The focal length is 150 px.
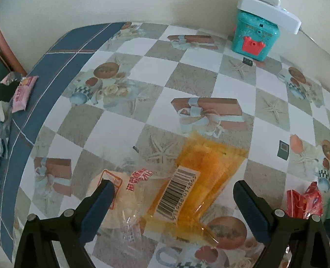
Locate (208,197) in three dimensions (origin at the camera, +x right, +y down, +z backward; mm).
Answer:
(34, 50, -106)

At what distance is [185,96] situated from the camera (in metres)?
0.197

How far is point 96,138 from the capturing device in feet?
0.594

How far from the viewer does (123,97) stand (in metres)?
0.204

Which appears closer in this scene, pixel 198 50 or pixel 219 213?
pixel 219 213

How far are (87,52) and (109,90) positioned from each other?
0.158m

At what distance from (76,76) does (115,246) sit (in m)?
0.283

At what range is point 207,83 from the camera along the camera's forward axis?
205 mm

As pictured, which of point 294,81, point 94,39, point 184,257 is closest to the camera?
point 184,257

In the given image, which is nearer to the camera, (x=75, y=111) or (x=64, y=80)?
(x=75, y=111)

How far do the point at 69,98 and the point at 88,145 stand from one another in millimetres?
107

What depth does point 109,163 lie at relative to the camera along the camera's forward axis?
167 mm

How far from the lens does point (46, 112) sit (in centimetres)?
21.0

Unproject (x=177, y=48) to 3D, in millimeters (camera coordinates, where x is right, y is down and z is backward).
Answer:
(22, -158, -245)

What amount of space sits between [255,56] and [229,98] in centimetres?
13.4

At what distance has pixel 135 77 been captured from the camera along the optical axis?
218 mm

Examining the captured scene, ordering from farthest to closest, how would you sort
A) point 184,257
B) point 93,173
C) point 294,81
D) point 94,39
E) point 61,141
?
point 94,39 → point 294,81 → point 61,141 → point 93,173 → point 184,257

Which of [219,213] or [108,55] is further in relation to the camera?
[108,55]

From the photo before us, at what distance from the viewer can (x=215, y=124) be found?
177 millimetres

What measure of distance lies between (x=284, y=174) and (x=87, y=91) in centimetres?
31.5

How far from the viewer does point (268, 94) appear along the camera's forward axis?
19.3 centimetres

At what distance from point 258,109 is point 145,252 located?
23.3 cm

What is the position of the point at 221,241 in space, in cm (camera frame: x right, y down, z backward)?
(5.9, 11.6, -12.2)
